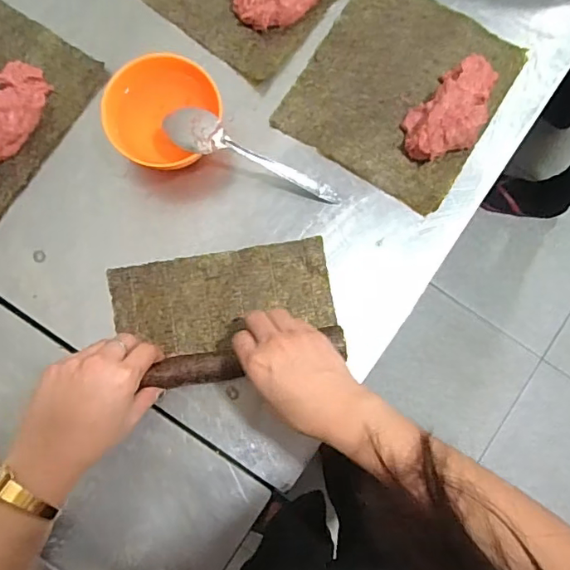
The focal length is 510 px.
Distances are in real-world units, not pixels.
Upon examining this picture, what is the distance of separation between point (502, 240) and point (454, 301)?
0.215 m

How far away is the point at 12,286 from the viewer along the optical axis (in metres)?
0.485

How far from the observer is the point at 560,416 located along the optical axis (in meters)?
1.268

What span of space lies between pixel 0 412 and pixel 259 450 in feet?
0.791

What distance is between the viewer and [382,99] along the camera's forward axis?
533 mm

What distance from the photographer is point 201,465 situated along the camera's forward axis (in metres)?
0.456

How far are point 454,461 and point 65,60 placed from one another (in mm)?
514

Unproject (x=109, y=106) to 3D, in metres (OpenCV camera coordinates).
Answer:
(-0.155, -0.157, 0.473)

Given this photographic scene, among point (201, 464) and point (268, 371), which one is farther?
point (201, 464)

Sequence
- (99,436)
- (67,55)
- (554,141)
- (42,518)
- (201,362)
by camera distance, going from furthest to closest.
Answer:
1. (554,141)
2. (67,55)
3. (201,362)
4. (99,436)
5. (42,518)

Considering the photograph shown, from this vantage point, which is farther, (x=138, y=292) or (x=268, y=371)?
(x=138, y=292)

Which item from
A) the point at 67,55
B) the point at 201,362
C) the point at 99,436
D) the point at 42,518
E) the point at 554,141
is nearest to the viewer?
the point at 42,518

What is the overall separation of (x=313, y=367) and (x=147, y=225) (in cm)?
22.5

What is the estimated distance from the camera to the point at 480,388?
1.250 m

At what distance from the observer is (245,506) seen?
0.451 meters

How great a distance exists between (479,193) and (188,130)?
0.927 ft

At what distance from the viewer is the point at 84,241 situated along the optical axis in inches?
19.40

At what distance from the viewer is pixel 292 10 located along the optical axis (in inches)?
20.73

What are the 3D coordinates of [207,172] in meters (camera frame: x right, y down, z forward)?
(-0.075, -0.107, 0.508)

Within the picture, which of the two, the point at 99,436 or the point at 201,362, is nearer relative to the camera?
the point at 99,436

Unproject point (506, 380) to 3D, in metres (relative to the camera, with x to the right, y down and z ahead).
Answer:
(0.560, 0.242, 1.272)

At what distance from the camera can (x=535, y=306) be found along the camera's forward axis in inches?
51.35

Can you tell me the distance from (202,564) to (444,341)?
36.74 inches
